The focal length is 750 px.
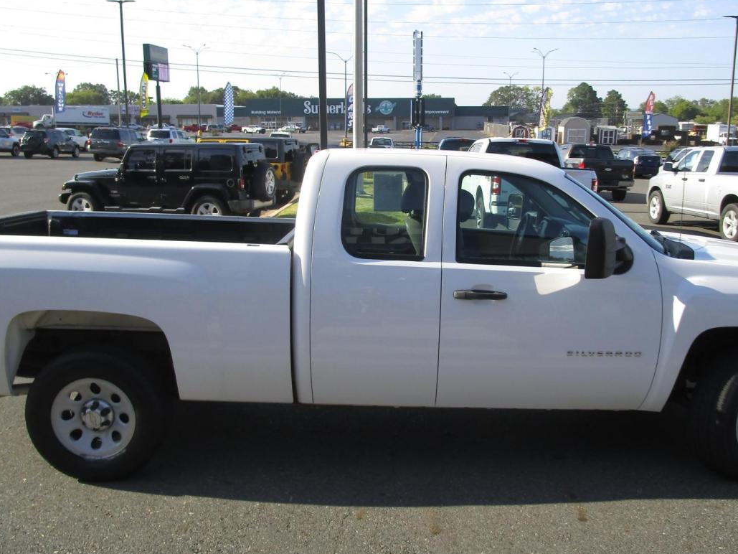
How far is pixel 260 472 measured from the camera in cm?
457

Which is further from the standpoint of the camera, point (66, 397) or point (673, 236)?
point (673, 236)

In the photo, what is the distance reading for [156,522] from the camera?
399cm

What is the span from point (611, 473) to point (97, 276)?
3.23m

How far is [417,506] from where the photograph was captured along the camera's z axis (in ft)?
13.5

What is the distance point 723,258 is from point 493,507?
6.88 feet

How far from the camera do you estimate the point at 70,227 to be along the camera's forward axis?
5806mm

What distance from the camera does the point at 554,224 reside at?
4.33m

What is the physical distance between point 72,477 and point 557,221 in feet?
10.6

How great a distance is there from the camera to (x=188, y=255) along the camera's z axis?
4.18m

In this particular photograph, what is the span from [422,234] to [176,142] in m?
13.3

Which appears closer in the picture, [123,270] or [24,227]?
[123,270]

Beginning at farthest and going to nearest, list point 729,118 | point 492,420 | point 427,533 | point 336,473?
point 729,118 > point 492,420 > point 336,473 > point 427,533

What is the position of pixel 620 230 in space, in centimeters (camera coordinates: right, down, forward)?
(147, -27, 430)

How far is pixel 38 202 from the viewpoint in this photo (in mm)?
20303

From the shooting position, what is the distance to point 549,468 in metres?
4.59

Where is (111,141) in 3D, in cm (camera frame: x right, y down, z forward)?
(-1569, -825, 4605)

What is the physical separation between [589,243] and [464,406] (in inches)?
46.6

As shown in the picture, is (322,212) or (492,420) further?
(492,420)

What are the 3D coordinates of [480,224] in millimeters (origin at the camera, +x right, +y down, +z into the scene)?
(663, -308, 4388)

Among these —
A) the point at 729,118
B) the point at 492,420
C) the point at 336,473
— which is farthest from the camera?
the point at 729,118

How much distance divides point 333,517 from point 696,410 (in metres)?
2.21

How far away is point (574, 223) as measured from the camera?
14.1 ft
